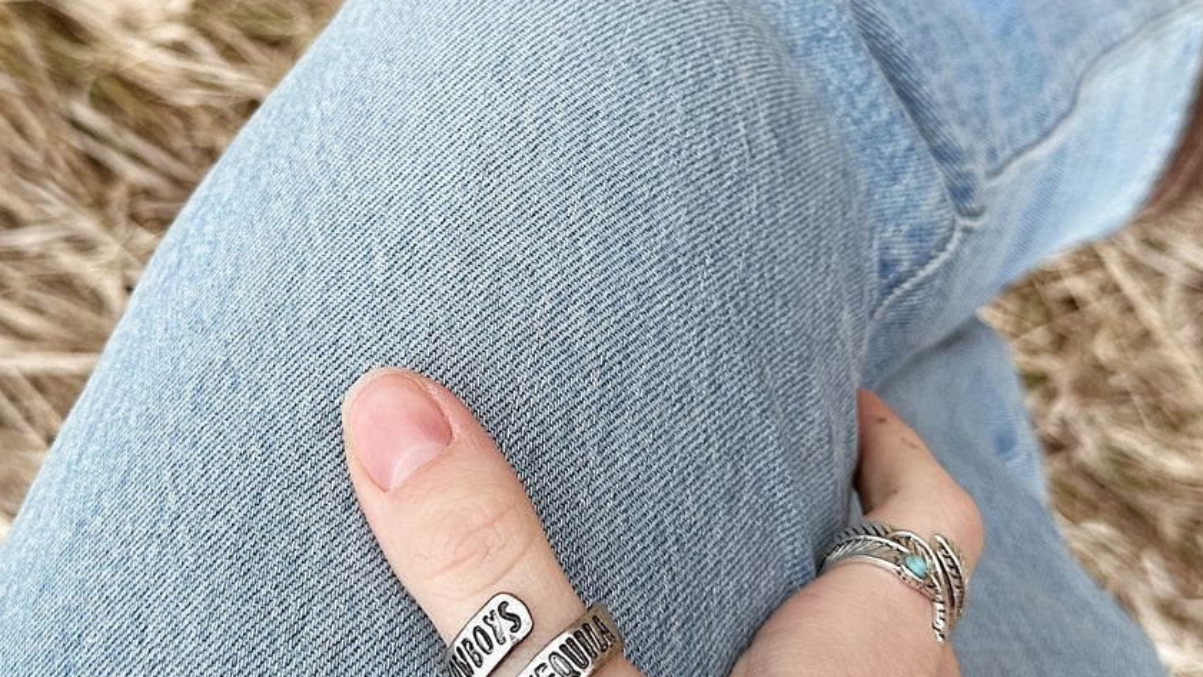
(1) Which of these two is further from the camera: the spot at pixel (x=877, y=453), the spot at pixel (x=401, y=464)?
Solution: It would be the spot at pixel (x=877, y=453).
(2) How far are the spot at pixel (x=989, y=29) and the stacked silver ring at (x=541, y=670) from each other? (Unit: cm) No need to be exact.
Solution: The distance is about 21 centimeters.
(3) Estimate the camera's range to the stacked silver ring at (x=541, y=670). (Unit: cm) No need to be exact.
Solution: About 37 centimeters from the camera.
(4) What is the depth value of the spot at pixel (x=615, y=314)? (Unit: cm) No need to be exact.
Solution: 41 centimeters from the camera.
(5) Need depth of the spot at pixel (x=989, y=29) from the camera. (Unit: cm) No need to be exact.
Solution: 51 centimeters or so.
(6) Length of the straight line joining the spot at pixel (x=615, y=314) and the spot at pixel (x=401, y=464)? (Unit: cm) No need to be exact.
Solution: Somewhere around 5 centimeters.
